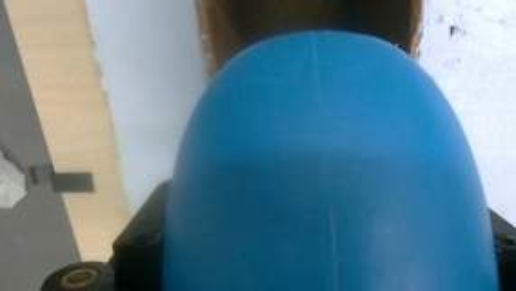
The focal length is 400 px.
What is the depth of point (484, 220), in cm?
7.4
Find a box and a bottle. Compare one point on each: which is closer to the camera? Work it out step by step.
Box: at (309, 8), depth: about 32.3 cm
Bottle: at (327, 235), depth: about 6.3 cm
Comparison: 6.3 < 32.3
Answer: bottle
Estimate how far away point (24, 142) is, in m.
1.089
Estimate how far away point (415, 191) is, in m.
0.067
